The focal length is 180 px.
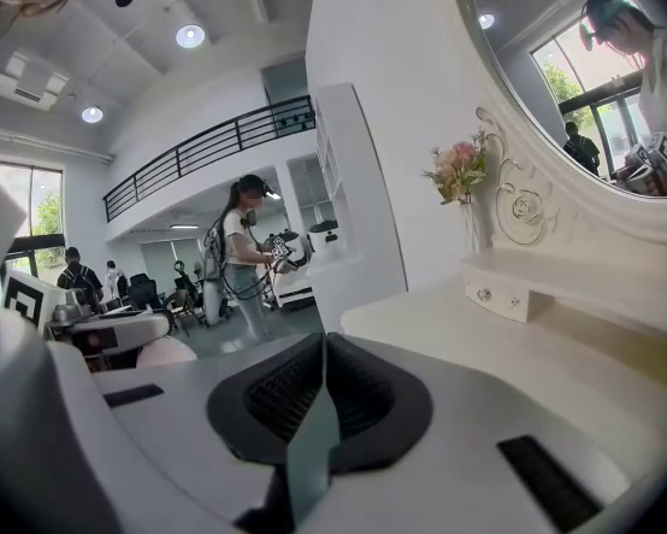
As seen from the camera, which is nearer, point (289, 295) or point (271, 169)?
point (289, 295)

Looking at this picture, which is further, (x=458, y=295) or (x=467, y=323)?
(x=458, y=295)

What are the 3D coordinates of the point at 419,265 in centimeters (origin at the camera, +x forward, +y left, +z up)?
(90.0, -44.5, 0.1)

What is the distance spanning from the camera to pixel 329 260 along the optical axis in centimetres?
133.9

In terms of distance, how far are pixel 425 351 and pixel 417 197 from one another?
25.11 inches

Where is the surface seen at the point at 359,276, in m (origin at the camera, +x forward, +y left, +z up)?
(1.108, -0.158, -0.060)

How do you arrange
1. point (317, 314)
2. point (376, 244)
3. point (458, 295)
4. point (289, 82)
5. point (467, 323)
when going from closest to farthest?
1. point (467, 323)
2. point (458, 295)
3. point (376, 244)
4. point (317, 314)
5. point (289, 82)

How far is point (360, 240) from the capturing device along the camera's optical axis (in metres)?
1.058

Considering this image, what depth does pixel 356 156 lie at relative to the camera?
94.4cm

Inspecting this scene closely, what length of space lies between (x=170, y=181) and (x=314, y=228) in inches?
133.08

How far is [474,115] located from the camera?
265mm

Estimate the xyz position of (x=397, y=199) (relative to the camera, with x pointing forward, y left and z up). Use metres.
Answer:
(0.911, -0.350, 0.358)

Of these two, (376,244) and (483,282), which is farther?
(376,244)

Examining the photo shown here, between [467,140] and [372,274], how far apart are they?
86.2 centimetres

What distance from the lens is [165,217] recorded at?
10.902ft

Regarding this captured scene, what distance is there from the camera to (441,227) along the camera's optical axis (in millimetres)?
599

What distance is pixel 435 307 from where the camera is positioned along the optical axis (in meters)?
0.396

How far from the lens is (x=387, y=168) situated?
89.7 centimetres

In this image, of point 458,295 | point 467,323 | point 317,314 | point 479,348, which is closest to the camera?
point 479,348

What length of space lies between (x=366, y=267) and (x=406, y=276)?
0.900 feet

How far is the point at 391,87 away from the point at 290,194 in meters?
2.675

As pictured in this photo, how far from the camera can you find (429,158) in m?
0.520

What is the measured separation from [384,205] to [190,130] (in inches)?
170.00
